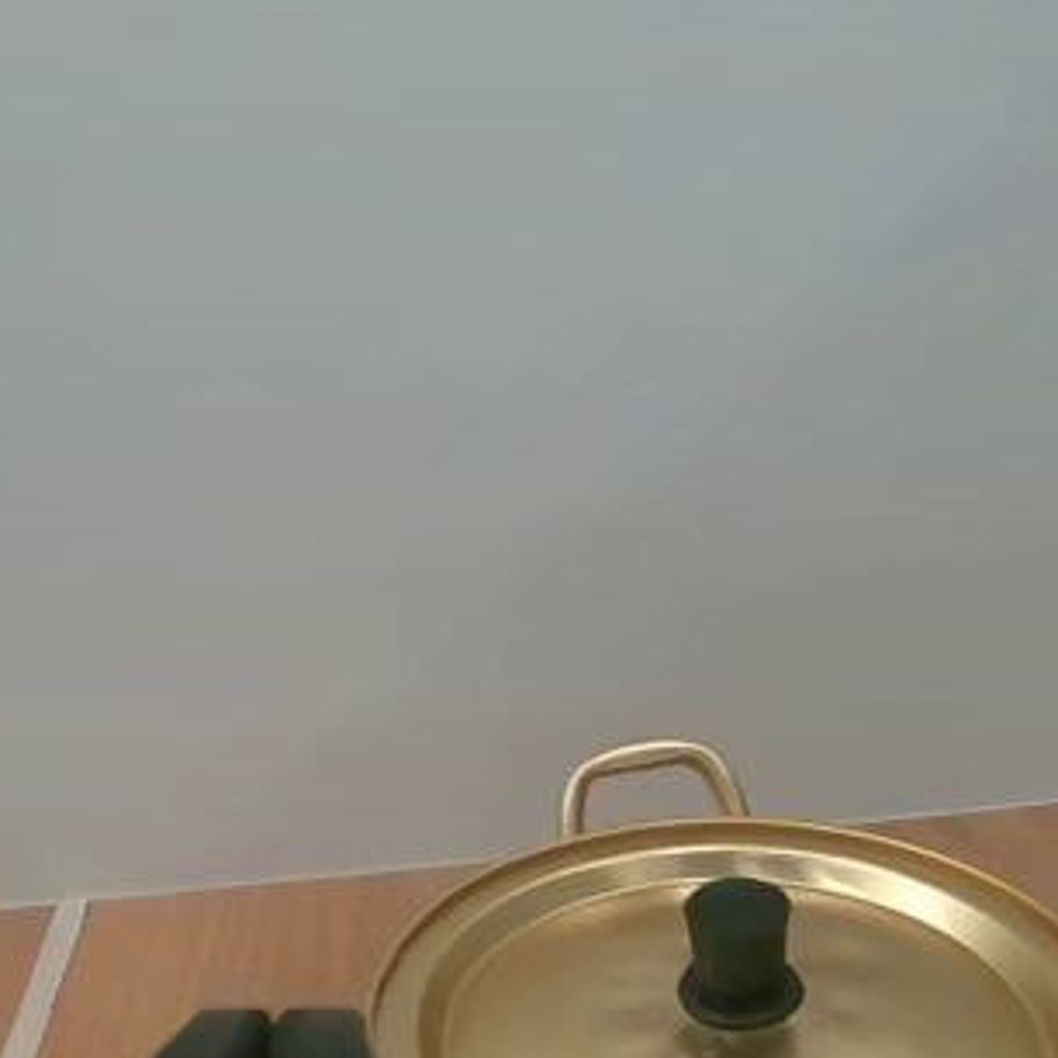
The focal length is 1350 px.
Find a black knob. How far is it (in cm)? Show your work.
Pixel: (738, 983)
Edge pixels: (743, 879), (743, 1028)
Span in pixels = 1028 - 879 = 149 px
True span ≈ 3.3 cm
Distance from the camera = focal length · true span / span in pixels = 1350 · 3.3 / 149 = 29.9 cm
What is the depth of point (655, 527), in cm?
47.1
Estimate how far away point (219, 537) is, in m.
0.471
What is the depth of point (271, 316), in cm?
44.1
